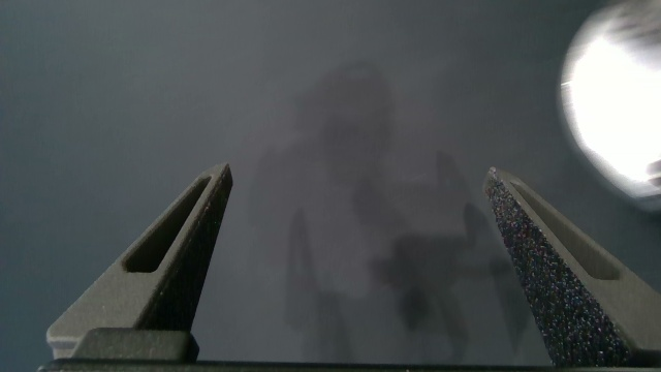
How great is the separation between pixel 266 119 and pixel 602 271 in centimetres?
18.8

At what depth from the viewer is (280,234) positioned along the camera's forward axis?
8.18 inches

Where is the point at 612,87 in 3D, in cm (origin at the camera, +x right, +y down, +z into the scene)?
(14.9, -5.2, 17.5)

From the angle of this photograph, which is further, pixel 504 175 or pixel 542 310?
pixel 504 175

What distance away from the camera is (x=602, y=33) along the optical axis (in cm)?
18.0

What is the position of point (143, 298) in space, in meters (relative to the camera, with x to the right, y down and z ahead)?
(-0.039, 0.024, 0.070)

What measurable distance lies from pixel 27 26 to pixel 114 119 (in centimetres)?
13.3

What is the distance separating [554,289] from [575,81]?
0.481 ft

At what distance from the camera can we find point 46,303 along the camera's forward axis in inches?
9.14

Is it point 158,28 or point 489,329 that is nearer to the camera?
point 489,329

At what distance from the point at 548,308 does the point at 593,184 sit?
4.94 inches

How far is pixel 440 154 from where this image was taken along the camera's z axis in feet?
0.64

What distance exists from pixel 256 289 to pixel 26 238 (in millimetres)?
186

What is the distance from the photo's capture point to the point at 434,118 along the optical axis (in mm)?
199

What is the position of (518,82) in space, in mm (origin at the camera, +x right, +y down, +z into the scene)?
(109, -60, 192)

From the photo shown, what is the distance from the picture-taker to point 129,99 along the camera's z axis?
0.25 meters

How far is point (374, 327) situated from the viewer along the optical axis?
18.9cm

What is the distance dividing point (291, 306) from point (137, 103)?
18.4 centimetres

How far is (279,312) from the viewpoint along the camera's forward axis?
7.90 inches

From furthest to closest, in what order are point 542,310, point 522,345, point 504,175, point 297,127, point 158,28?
point 158,28
point 297,127
point 522,345
point 504,175
point 542,310

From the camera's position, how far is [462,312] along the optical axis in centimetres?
18.1

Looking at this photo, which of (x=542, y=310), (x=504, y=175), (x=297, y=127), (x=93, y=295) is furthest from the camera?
(x=297, y=127)

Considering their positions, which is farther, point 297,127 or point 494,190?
point 297,127
